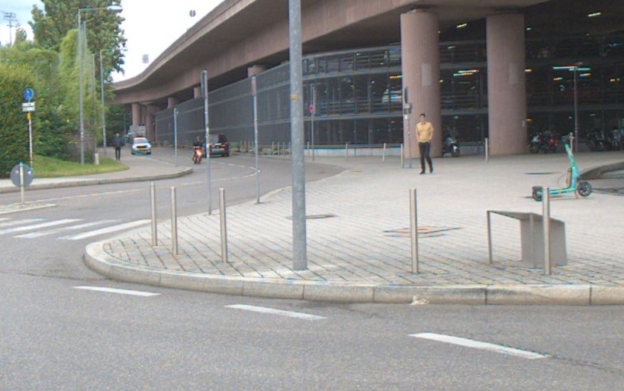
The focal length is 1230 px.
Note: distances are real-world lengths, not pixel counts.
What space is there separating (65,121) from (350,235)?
163ft

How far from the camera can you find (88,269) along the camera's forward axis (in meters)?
17.2

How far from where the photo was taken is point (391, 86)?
248ft

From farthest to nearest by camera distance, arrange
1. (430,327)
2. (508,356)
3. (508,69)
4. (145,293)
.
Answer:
(508,69), (145,293), (430,327), (508,356)

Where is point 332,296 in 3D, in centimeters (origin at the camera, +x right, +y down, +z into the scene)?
(22, 103, 1329)

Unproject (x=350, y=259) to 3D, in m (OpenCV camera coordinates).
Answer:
(0.48, 0.76, 15.62)

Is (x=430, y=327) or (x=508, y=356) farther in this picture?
(x=430, y=327)

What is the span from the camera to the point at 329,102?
262 feet

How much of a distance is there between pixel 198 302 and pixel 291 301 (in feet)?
3.30

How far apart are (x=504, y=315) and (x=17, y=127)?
1453 inches

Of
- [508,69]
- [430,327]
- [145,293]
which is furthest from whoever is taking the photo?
[508,69]

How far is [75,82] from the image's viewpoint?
67402 mm

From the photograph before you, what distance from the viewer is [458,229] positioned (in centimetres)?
1945

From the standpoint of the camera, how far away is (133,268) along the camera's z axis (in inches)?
622

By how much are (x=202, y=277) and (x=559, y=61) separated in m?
59.7

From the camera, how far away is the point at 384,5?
68.9 meters

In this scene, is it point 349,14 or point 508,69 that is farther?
point 349,14

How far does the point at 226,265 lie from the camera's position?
1550 cm

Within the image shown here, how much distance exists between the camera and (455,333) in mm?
10592

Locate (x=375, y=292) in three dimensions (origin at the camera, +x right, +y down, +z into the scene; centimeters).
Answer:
(66, 97, 1307)

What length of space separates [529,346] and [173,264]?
7.00 metres

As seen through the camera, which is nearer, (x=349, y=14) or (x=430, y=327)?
(x=430, y=327)

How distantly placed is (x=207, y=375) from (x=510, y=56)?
194 feet
